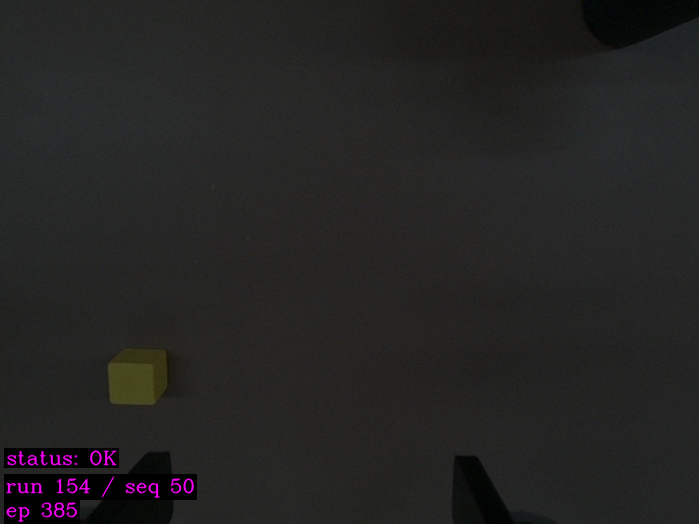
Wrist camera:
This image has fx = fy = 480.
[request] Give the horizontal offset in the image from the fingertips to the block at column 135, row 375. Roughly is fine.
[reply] 22 centimeters to the left
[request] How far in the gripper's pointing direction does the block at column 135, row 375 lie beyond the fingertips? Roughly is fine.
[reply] Approx. 36 centimeters
